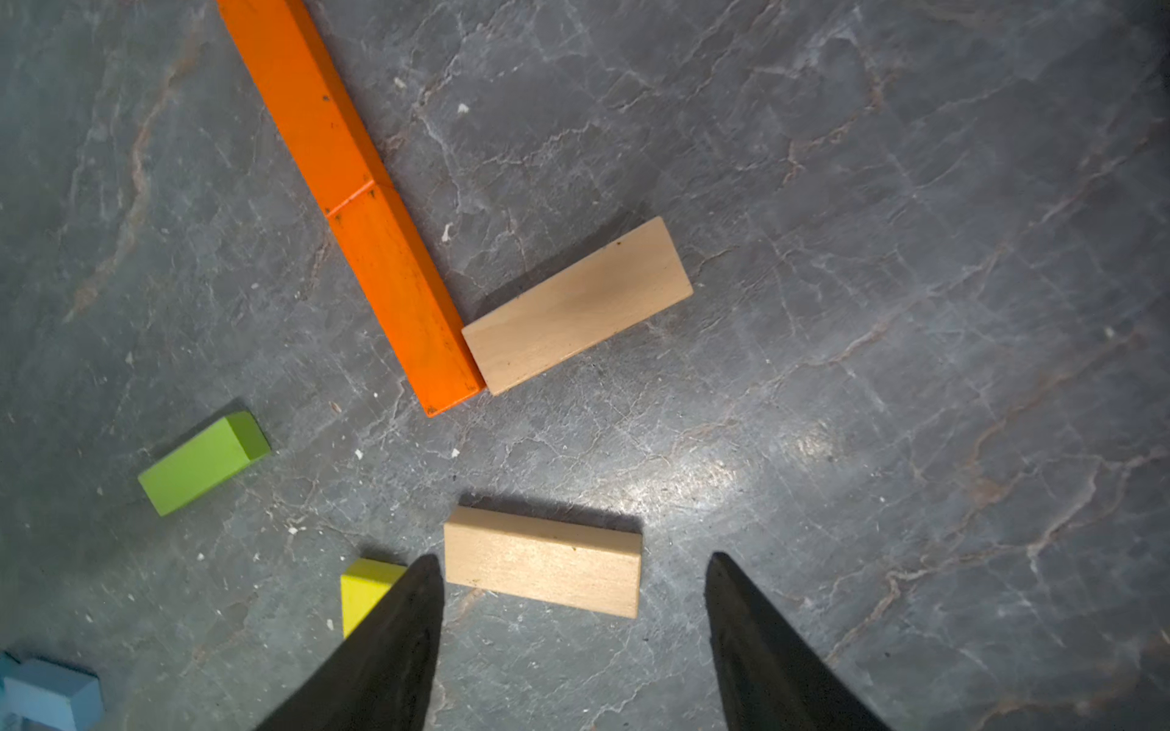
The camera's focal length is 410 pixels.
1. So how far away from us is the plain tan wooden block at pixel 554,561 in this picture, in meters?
0.18
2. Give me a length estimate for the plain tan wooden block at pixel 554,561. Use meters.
0.09
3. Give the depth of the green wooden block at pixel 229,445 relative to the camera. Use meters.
0.21
